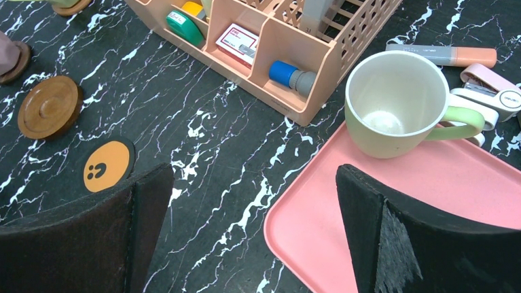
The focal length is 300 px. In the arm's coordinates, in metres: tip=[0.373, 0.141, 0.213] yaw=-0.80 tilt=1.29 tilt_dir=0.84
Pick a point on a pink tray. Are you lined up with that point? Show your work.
Pink tray: at (462, 181)
Where the gripper would land if lowered vertically: (299, 220)
Gap right in the image ≈ 0.171 m
Gap up in the image ≈ 0.031 m
Image right, in the arm's axes = (cos(yaw), sin(yaw)) = (cos(-0.80), sin(-0.80)) = (0.697, -0.717)
Image up, in the arm's axes = (-sin(yaw), cos(yaw)) = (0.717, 0.697)
Move = gap right × image right + gap up × image up = 0.171 × (0.697, -0.717) + 0.031 × (0.717, 0.697) = (0.141, -0.101) m
New position = tip + move = (0.373, 0.141) + (0.141, -0.101) = (0.514, 0.040) m
Length of the move = √(0.141² + (-0.101)²) = 0.173 m
Lined up (within 0.02 m)? 0.173 ≥ 0.02, so no
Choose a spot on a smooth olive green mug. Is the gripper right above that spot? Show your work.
Smooth olive green mug: at (396, 88)
Where the gripper would land if lowered vertically: (299, 220)
Gap right in the image ≈ 0.111 m
Gap up in the image ≈ 0.116 m
Image right, in the arm's axes = (cos(yaw), sin(yaw)) = (cos(-0.80), sin(-0.80)) = (0.697, -0.717)
Image up, in the arm's axes = (-sin(yaw), cos(yaw)) = (0.717, 0.697)
Move = gap right × image right + gap up × image up = 0.111 × (0.697, -0.717) + 0.116 × (0.717, 0.697) = (0.161, 0.001) m
New position = tip + move = (0.373, 0.141) + (0.161, 0.001) = (0.534, 0.142) m
Length of the move = √(0.161² + 0.001²) = 0.161 m
Lined up (within 0.02 m)? 0.161 ≥ 0.02, so no
